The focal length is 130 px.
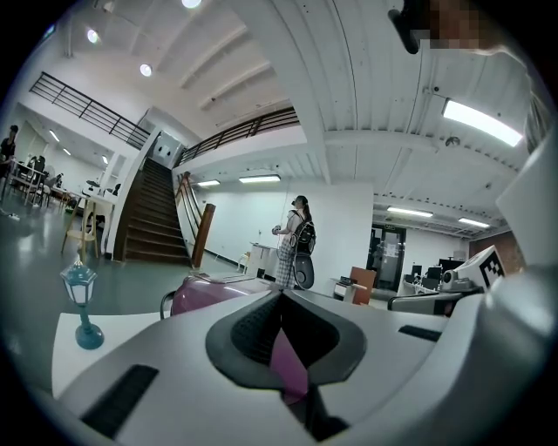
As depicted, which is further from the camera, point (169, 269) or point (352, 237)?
point (352, 237)

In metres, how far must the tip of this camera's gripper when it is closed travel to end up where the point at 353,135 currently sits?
2.171

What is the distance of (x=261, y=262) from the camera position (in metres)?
2.587

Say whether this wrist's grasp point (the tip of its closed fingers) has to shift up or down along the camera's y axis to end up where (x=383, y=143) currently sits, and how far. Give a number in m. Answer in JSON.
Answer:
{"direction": "up", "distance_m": 1.154}

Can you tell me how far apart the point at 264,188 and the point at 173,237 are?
101.62 inches

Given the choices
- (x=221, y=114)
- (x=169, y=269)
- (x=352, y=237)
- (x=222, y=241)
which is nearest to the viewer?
(x=169, y=269)

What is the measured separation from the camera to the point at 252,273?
2609mm

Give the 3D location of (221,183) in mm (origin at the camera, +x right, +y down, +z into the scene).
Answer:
(-2173, -1543, 4594)

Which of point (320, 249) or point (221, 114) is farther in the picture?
point (221, 114)

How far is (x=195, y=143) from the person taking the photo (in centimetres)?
560.3

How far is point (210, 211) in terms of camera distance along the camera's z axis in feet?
7.956

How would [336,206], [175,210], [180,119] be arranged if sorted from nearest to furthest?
[336,206] → [175,210] → [180,119]

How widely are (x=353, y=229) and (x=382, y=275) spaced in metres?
3.313

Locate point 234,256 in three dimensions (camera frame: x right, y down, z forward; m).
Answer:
(-1.224, 0.899, 3.511)

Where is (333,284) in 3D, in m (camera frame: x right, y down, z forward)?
(1.071, 1.184, 2.354)

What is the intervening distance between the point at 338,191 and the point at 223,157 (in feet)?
8.873

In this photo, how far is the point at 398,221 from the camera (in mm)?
3414

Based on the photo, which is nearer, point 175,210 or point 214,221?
point 175,210

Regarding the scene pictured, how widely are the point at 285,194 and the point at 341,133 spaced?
1943 mm

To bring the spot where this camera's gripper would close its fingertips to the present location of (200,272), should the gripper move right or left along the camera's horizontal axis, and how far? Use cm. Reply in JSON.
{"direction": "left", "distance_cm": 145.6}

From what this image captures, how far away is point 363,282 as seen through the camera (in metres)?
2.034

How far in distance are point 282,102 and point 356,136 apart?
442.0 centimetres

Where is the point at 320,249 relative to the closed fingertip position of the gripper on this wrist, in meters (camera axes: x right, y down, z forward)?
(0.847, 0.469, 2.519)

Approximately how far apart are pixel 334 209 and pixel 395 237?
11.815 feet

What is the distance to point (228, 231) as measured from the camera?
383.6 cm

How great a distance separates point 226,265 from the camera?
3.189 meters

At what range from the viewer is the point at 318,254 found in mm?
2617
